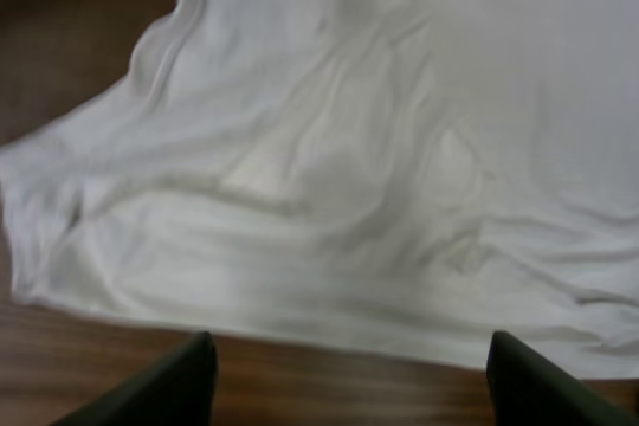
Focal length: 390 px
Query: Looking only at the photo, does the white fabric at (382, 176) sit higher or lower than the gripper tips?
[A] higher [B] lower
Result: A
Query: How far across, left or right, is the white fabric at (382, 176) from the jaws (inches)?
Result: 0.7 in right.
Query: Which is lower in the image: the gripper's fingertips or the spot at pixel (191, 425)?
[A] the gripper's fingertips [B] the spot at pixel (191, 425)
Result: B
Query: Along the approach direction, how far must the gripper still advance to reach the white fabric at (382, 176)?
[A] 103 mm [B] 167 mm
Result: B
